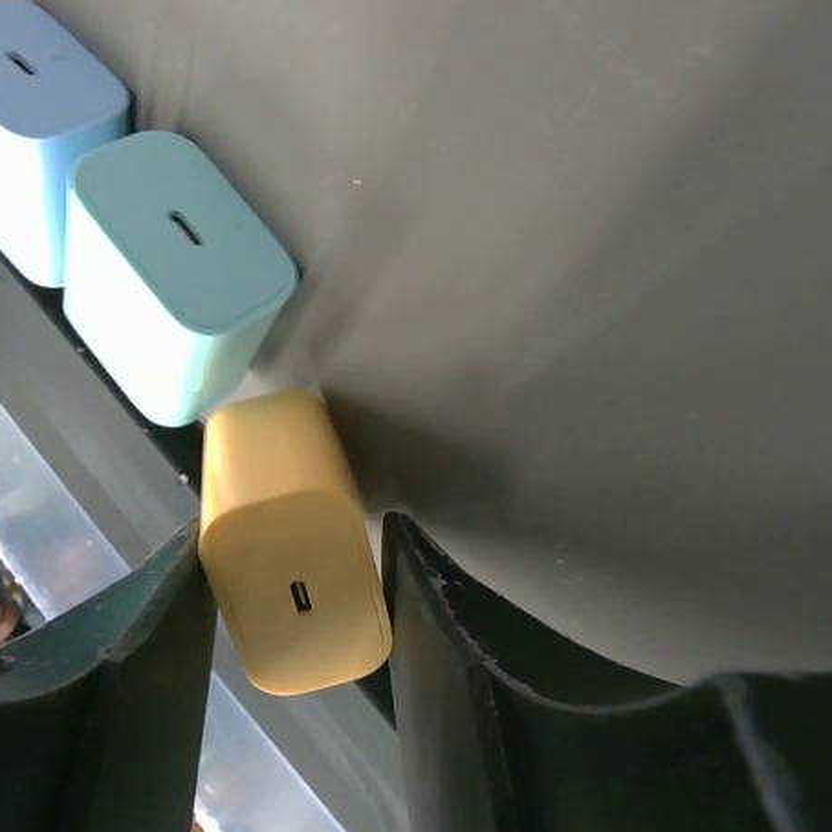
**would 80 millimetres of forward travel leave the gripper short of the blue charger near [17, 123]**
No.

**Which side of the fingers is the teal charger near [176, 268] on, and how far over? Use a full sentence.**
To line the gripper up with the teal charger near [176, 268], it needs to move 21 millimetres left.

**Is the yellow charger near [284, 556] less than 12 millimetres from the gripper's fingertips?**
No.

